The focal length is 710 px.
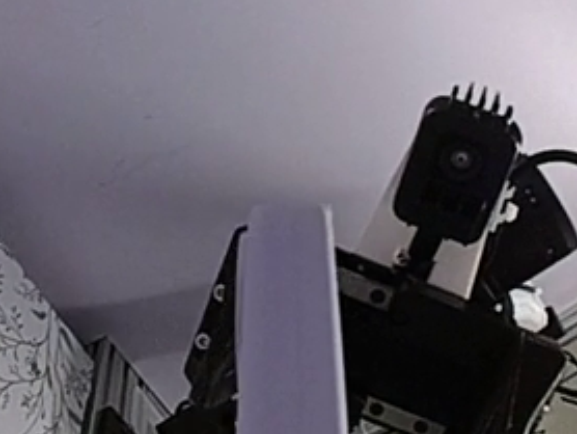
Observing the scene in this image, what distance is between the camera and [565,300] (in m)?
0.865

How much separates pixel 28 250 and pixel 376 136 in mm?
395

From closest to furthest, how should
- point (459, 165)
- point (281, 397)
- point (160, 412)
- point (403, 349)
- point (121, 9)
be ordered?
1. point (281, 397)
2. point (459, 165)
3. point (403, 349)
4. point (121, 9)
5. point (160, 412)

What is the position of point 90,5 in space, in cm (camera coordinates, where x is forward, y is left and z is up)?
(64.5, 19.3, 20.3)

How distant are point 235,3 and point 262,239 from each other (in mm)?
612

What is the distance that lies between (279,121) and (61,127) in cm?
22.3

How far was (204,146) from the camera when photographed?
28.22 inches

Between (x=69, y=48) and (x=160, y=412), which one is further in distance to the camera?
(x=160, y=412)

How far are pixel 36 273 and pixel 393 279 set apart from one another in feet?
1.854

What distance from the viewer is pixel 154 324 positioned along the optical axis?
80.6cm

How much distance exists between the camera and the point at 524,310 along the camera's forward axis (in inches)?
19.91

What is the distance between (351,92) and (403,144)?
83mm

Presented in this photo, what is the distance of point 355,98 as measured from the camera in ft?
2.366

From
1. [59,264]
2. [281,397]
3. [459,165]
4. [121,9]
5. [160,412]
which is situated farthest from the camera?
[160,412]

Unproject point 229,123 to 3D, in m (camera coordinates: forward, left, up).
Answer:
(0.712, 0.060, 0.095)

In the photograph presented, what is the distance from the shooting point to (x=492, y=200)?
0.822ft

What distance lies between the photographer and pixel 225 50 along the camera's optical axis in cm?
68.2

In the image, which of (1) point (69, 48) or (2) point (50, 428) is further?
(1) point (69, 48)

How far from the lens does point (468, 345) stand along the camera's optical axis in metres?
0.265

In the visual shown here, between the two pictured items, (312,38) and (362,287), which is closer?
(362,287)

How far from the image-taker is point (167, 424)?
59.7 centimetres

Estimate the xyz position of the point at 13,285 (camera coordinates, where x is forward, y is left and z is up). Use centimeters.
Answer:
(65.4, 26.7, -7.1)

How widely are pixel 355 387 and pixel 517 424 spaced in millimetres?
74
